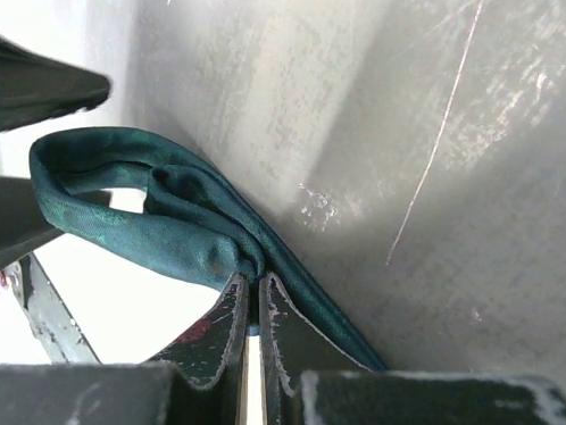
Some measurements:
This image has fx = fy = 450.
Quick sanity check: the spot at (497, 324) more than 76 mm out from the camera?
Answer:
Yep.
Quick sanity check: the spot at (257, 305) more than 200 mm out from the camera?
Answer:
Nope.
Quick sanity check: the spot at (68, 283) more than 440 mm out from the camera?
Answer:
Nope.
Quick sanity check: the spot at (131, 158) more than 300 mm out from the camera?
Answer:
Nope.
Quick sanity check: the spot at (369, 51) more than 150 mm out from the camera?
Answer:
Nope.
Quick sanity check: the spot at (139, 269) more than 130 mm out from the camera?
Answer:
Yep.
